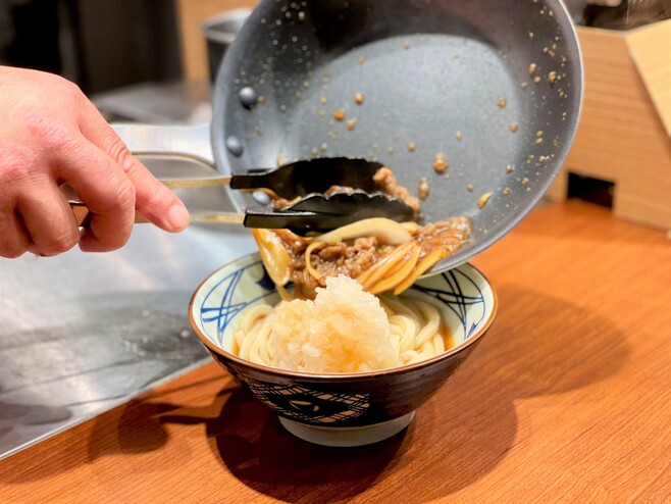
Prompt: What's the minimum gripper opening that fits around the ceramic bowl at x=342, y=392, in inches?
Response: approximately 5.4 in

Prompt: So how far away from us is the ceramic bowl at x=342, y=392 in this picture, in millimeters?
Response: approximately 577 mm

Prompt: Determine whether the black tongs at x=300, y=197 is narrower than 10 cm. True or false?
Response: true

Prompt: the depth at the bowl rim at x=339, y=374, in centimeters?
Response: approximately 56.8 cm

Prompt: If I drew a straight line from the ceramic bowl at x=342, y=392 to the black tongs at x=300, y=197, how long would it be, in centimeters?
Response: approximately 17.1 cm

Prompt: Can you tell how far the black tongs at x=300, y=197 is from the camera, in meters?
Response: approximately 0.708 m

